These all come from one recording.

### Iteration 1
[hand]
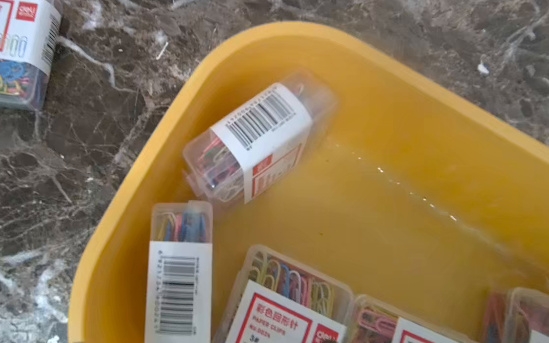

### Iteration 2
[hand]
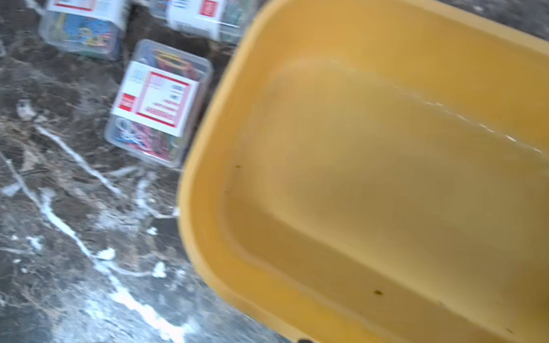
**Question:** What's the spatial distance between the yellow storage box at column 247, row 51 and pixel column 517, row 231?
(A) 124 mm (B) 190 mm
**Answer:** (B)

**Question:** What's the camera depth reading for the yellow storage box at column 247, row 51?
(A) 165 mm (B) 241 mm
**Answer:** (A)

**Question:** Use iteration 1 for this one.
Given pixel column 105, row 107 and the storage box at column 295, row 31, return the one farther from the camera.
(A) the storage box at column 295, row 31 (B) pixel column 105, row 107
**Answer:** (B)

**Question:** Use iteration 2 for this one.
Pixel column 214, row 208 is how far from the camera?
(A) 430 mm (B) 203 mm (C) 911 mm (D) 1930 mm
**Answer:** (B)

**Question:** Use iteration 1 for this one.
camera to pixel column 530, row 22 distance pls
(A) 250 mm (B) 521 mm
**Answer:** (A)

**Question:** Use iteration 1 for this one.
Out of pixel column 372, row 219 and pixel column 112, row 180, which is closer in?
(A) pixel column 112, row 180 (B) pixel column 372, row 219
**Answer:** (A)

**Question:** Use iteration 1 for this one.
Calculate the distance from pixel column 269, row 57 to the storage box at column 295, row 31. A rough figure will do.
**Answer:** 14 mm

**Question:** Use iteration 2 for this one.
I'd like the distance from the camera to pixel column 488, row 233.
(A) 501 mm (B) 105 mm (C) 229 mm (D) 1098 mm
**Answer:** (C)

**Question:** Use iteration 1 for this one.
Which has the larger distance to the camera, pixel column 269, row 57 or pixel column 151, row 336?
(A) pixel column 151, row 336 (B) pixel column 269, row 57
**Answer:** (B)

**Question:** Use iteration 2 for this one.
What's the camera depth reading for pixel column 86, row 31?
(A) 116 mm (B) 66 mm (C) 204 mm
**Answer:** (C)

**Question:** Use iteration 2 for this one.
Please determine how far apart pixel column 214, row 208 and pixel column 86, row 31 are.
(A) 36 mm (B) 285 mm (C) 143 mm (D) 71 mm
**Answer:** (C)

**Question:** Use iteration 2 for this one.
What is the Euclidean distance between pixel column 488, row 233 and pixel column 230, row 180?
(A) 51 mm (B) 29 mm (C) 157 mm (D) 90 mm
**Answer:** (C)

